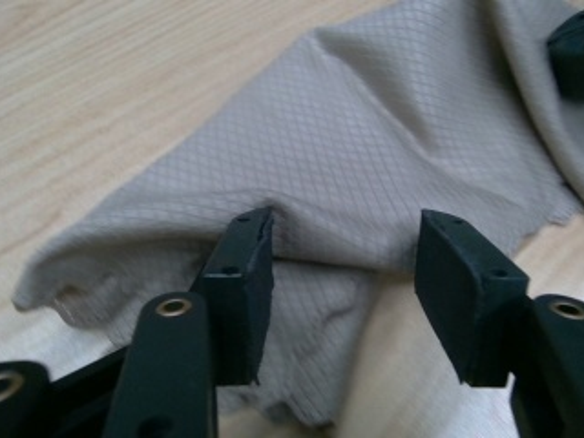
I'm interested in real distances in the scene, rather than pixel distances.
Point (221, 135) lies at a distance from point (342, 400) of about 0.079 m.
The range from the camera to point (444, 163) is 0.118 m.
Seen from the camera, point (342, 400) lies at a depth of 0.101 m.
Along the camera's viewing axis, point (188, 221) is 0.092 m out.
